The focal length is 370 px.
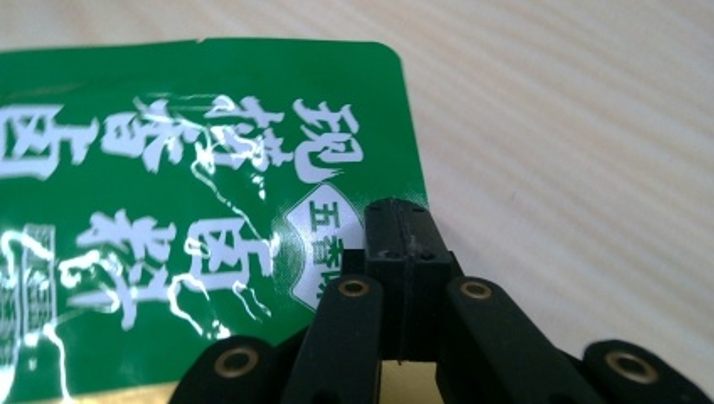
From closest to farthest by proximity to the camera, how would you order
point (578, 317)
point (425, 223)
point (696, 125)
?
point (425, 223), point (578, 317), point (696, 125)

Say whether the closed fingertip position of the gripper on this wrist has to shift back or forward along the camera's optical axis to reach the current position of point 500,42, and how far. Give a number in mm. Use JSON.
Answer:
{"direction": "forward", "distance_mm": 25}

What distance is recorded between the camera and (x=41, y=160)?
8.8 cm

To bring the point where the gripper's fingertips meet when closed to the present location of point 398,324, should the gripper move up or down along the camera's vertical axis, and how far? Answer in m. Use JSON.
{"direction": "down", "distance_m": 0.018}

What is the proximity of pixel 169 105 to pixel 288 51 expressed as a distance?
4.8 cm

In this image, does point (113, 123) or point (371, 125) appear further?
point (371, 125)

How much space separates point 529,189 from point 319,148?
2.85 inches

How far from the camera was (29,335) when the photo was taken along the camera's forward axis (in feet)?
0.257

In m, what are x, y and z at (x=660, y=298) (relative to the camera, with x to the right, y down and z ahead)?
(0.096, 0.031, 0.115)

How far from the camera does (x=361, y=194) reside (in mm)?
95

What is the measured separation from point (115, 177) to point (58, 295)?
29mm

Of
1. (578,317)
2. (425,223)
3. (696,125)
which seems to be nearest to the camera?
(425,223)

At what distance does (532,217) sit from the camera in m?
0.119

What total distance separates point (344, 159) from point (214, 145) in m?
0.033

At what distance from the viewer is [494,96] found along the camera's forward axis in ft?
0.428

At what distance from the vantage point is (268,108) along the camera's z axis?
98mm

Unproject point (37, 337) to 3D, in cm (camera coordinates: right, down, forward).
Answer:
(-6.9, 2.9, 7.8)

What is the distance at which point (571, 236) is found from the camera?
0.118m

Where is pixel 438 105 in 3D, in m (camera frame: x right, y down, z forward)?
(0.029, -0.034, 0.127)

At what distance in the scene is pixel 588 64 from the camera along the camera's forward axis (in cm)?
13.9

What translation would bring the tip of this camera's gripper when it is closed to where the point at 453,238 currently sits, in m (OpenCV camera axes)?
(0.021, 0.005, 0.002)

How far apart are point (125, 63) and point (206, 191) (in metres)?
0.044

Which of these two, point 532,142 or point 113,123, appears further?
point 532,142

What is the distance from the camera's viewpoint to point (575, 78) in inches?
5.36

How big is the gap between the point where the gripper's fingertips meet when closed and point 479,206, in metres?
0.032

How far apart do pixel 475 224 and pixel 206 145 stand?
82 mm

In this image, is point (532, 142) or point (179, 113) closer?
point (179, 113)
